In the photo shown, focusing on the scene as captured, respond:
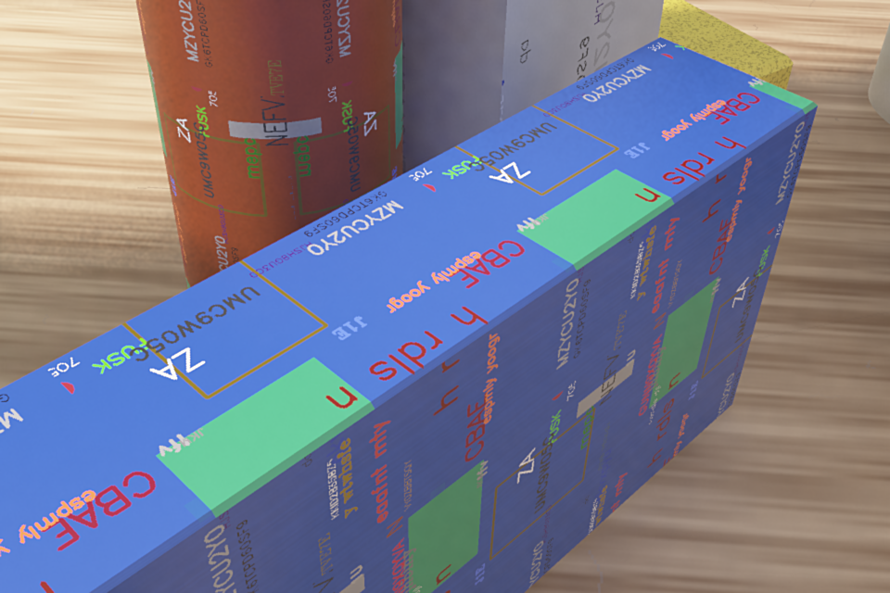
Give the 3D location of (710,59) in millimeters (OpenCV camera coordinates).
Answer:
(54, -48, 216)

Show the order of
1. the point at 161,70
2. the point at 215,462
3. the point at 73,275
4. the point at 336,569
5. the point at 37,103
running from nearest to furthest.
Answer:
the point at 215,462 < the point at 336,569 < the point at 161,70 < the point at 73,275 < the point at 37,103

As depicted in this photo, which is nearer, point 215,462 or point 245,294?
point 215,462

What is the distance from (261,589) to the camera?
5.63 inches

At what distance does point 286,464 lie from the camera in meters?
0.13

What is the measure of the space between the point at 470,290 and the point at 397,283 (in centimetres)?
1.1

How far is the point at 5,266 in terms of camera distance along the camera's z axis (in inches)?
11.57

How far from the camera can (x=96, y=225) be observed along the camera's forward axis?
0.31 meters

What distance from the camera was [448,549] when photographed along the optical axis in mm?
180

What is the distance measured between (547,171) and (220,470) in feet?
0.27

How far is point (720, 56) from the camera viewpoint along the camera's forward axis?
327mm

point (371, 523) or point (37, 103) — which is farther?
point (37, 103)

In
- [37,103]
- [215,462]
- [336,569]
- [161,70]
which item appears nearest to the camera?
[215,462]

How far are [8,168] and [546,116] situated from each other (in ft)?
0.67

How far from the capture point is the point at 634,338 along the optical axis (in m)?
0.19

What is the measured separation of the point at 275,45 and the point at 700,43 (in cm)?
18.1

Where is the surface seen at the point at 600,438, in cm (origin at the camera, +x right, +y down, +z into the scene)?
(3.0, 2.8, 20.6)

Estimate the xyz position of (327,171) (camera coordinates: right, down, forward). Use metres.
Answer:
(-0.024, -0.025, 0.216)

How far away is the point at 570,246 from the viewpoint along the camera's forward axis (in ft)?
0.55

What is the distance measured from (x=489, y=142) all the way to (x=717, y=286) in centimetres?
5.7

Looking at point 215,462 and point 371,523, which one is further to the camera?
point 371,523

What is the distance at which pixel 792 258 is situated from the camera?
0.30 metres

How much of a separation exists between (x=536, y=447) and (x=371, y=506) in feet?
0.14
